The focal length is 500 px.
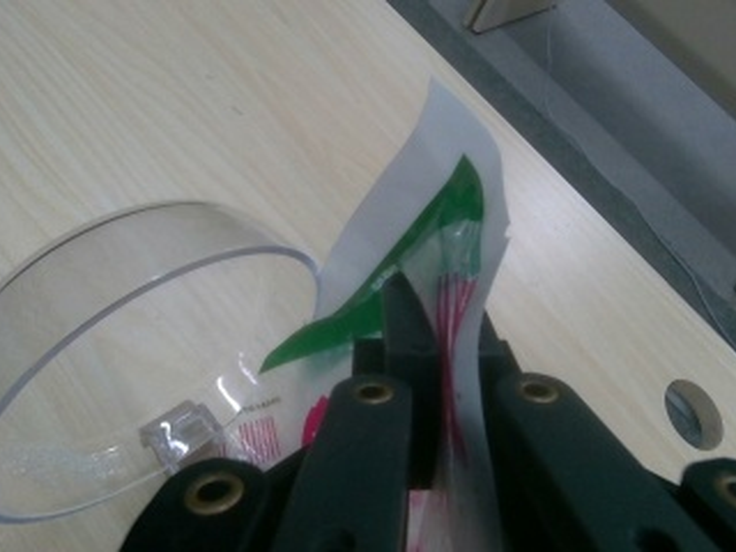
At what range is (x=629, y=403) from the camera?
32.8 centimetres

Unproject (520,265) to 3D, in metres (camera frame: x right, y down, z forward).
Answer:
(0.109, -0.007, 0.355)

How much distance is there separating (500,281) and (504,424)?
28.6 cm

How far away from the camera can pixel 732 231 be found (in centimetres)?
159.0

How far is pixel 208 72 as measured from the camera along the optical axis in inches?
13.59

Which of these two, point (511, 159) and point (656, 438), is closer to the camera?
point (656, 438)

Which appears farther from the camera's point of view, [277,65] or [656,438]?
[277,65]

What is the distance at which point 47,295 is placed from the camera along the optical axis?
0.080 m

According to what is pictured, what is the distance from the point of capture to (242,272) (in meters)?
0.286

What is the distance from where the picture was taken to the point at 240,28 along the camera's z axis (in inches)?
14.81

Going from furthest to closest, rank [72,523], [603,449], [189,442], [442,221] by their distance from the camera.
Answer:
[72,523] > [189,442] > [442,221] > [603,449]

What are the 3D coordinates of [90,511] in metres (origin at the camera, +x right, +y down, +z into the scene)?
(-0.117, 0.100, 0.212)

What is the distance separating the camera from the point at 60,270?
82 mm

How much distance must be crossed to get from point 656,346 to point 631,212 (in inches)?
49.78

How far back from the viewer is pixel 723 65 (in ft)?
4.113

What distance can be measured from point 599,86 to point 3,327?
1.993 metres

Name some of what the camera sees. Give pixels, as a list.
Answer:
- clear plastic cup [106, 346]

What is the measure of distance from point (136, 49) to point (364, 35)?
18.0 centimetres
